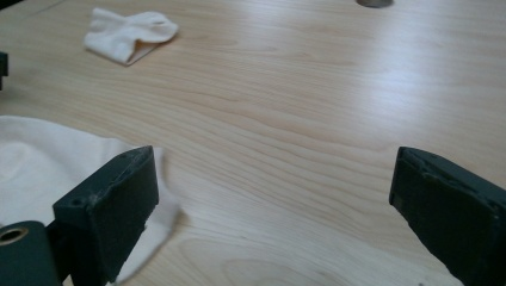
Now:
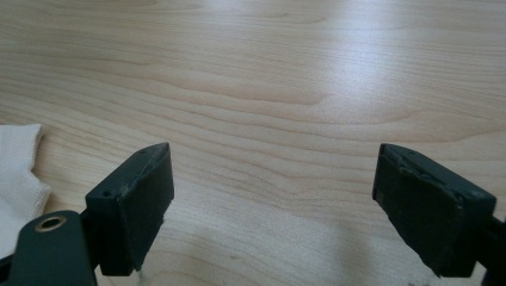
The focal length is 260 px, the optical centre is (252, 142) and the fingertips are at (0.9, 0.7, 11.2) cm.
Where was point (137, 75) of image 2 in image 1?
[229, 110]
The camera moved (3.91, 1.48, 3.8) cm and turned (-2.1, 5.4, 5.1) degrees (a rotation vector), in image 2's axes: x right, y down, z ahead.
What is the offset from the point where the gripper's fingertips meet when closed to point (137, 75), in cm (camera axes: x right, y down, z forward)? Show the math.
In image 1: (229, 110)
Lens distortion: small
Without the rotation = (229, 110) rotated by (2.1, -5.4, -5.1) degrees = (201, 103)
Disparity in x = 201 − 137 = 64 px
Pixels from centre = 201 − 252 = -51 px
Depth = (focal length × move right − pixels from centre × move ahead) ÷ disparity = (260 × 3.91 − (-51) × 3.8) ÷ 64 = (1016.6 − (-193.8)) ÷ 64 = 1210.4 ÷ 64 = 18.9 cm
Right of the camera = (x − centre x) × depth ÷ focal length = (137 − 252) × 18.9 ÷ 260 = -8.4 cm
Down from the camera = (y − centre y) × depth ÷ focal length = (75 − 142) × 18.9 ÷ 260 = -4.9 cm
From the fingertips = (right, down, depth) − fingertips = (-8.4, -4.9, 18.9) − (0.9, 0.7, 11.2) = (-9.3, -5.6, 7.7) cm
Would closing now pinch that exact spot? no
